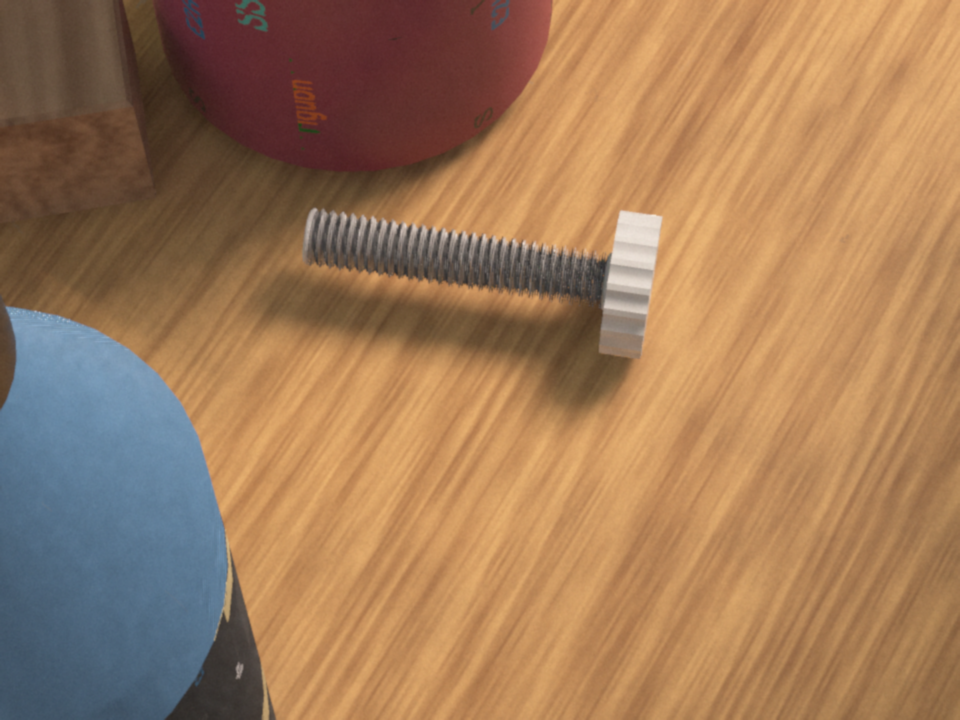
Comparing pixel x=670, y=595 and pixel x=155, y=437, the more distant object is pixel x=670, y=595.
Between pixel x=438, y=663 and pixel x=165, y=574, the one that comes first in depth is pixel x=165, y=574.
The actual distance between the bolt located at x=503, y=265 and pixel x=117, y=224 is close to 8.5 cm.
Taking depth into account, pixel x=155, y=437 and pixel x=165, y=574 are 1.8 cm apart.
